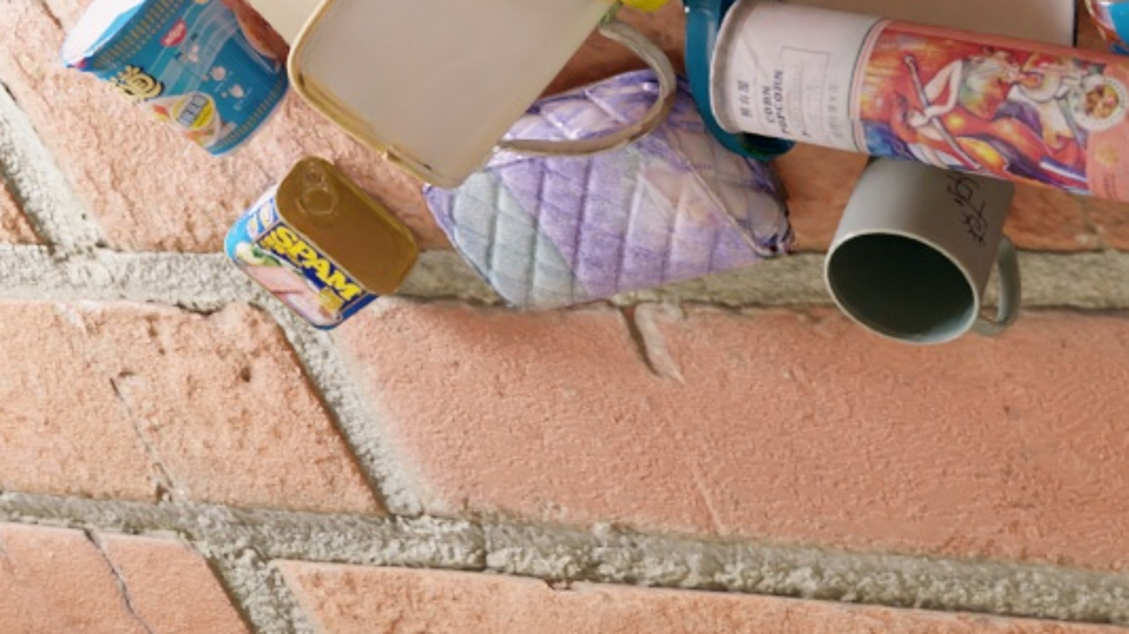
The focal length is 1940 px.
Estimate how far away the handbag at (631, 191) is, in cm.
113.0
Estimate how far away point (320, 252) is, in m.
1.234
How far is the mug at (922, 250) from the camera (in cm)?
104.0
